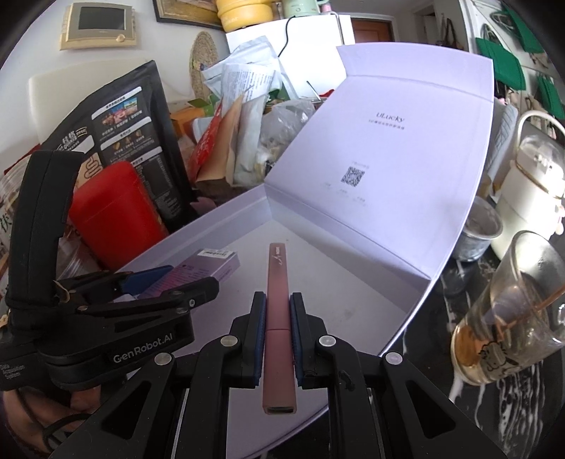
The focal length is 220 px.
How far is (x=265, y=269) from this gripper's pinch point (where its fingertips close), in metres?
0.111

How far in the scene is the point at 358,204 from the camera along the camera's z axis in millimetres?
182

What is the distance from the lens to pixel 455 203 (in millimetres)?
129

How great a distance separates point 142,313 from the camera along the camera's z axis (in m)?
0.092

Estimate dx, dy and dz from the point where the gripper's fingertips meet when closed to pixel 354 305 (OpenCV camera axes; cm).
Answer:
(7.0, 2.4, 5.8)

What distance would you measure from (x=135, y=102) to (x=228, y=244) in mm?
250

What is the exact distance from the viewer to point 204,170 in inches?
11.35

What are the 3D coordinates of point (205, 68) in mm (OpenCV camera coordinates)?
(-193, -462, 422)

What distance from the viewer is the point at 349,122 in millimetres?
219

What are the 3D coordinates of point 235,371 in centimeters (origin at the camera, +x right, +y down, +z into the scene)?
(-1.4, 4.4, 6.4)

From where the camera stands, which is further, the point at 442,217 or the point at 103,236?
the point at 103,236

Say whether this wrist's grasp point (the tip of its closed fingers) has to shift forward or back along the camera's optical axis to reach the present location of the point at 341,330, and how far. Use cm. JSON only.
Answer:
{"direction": "forward", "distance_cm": 4.3}

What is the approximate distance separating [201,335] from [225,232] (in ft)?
0.429

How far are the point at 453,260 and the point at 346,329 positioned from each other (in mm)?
160

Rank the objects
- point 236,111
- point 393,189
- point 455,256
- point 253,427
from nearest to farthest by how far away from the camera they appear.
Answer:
1. point 253,427
2. point 393,189
3. point 455,256
4. point 236,111

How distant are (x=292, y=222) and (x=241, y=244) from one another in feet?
0.234

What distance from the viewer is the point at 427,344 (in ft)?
0.468

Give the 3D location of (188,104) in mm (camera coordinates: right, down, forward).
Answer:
(-224, -344, 435)

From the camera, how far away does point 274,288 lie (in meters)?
0.123

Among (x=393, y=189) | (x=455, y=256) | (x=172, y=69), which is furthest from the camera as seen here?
(x=172, y=69)

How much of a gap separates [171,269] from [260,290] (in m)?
0.092

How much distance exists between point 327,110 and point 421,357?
0.301m

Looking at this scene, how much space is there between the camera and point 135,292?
0.500ft

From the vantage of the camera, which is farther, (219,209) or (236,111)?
(236,111)

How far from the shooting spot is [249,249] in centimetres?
26.6

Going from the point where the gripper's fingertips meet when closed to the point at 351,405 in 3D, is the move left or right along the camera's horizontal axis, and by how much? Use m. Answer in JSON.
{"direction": "right", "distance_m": 0.019}

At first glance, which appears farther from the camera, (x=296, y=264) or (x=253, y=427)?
(x=296, y=264)
